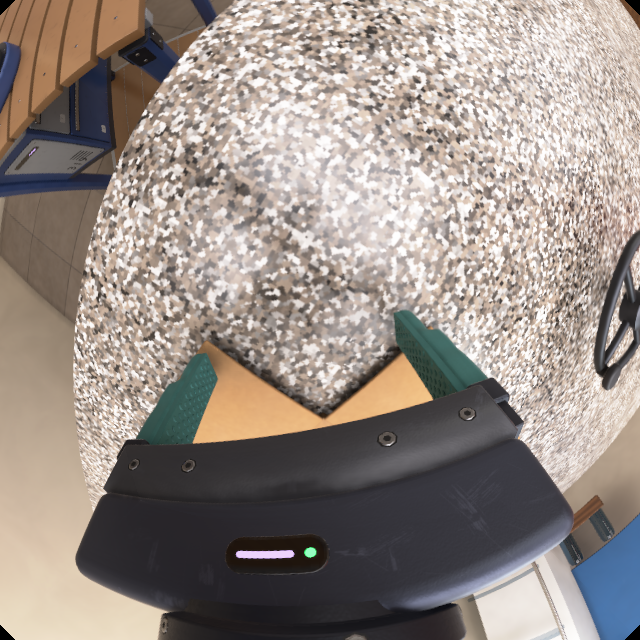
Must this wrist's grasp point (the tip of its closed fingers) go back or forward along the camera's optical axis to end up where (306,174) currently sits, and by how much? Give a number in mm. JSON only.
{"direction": "back", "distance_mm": 22}

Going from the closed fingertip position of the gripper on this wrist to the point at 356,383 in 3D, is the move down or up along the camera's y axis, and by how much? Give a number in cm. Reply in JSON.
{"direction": "down", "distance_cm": 2.9}

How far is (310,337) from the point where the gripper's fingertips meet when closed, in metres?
0.019

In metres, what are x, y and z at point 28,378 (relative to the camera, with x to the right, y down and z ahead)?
(-1.362, 0.273, 0.679)

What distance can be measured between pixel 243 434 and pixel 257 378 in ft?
0.189

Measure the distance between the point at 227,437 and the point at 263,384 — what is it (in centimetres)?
6.6

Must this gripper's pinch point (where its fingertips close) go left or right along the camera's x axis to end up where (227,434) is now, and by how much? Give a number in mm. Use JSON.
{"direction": "left", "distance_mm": 61}

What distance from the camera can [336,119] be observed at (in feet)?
0.384

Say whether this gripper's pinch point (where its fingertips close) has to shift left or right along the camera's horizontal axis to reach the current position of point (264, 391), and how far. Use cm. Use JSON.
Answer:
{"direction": "left", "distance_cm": 2.6}

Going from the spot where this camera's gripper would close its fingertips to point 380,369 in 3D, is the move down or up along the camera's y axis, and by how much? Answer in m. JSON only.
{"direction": "down", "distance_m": 0.019}

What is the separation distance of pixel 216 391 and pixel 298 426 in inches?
2.55

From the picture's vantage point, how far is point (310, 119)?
0.117m

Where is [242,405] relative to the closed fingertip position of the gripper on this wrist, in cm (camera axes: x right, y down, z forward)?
(-4.3, 4.4, 2.4)

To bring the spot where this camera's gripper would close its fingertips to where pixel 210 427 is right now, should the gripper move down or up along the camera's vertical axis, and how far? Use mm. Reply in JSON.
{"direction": "down", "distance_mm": 67}

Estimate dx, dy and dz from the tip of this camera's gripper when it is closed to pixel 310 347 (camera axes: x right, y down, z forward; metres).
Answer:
(0.005, 0.002, 0.020)

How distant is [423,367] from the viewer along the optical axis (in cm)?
11.1

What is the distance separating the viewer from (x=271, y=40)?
92mm

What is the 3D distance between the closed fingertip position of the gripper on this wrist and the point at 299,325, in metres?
0.019

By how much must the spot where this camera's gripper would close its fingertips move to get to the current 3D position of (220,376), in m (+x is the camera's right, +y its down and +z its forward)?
(-0.054, 0.021, 0.013)

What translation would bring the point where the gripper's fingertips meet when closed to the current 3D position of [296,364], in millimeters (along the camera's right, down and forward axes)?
(-5, 14, 25)
